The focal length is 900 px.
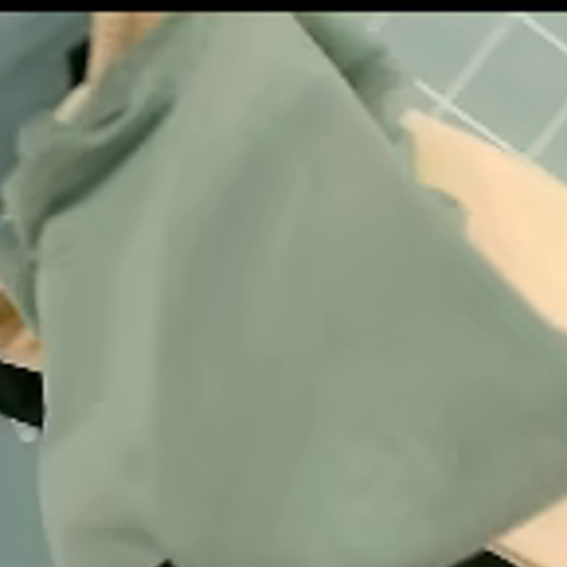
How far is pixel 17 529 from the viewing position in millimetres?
482

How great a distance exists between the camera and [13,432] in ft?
1.576

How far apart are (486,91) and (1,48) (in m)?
0.247

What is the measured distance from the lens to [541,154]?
18.75 inches

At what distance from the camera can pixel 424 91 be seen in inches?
18.59

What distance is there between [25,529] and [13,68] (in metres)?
0.248

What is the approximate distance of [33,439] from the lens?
18.93 inches

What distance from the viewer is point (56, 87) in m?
0.467

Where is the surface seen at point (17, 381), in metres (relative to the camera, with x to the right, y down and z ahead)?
(-0.144, 0.052, 0.474)

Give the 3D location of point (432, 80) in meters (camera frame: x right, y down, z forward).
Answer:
(0.074, -0.101, 0.473)

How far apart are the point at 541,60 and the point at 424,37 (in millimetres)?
59

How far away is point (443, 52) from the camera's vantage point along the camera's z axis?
0.473 meters

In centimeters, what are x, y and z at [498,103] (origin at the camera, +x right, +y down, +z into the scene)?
(10.7, -8.9, 47.5)

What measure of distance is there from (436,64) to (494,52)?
2.9cm

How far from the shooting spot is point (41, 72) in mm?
467

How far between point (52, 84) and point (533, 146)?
0.247 meters

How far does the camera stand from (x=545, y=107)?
0.476 meters

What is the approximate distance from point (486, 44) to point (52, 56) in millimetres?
218
